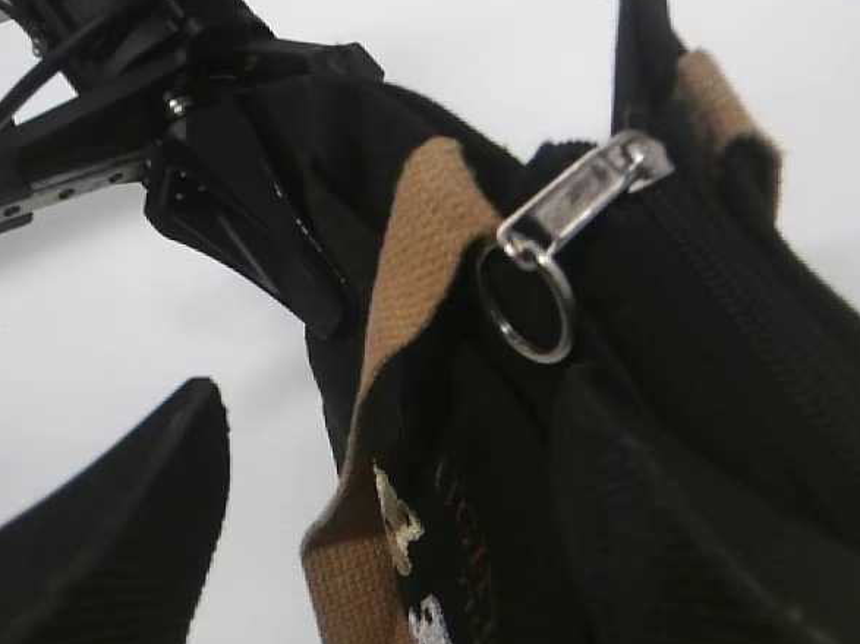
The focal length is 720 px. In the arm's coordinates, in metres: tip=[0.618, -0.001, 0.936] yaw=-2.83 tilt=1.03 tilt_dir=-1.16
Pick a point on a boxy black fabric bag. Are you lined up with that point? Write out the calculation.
Boxy black fabric bag: pixel (485, 545)
Where the gripper would land if lowered straight down: (433, 541)
Error right in the image ≈ 0.013 m
Error up in the image ≈ -0.006 m
Image right, in the arm's axes = (cos(yaw), sin(yaw)) = (cos(-2.83), sin(-2.83)) = (-0.952, -0.307)
Image up, in the arm's axes = (-sin(yaw), cos(yaw)) = (0.307, -0.952)
Move = error right · image right + error up · image up = 0.013 · (-0.952, -0.307) + (-0.006) · (0.307, -0.952) = (-0.014, 0.002) m
Target = tip + move = (0.618, -0.001) + (-0.014, 0.002) = (0.604, 0.001) m
Distance to move = √((-0.014)² + 0.002²) = 0.014 m
Lined up (within 0.02 m)? 0.014 < 0.02, so yes
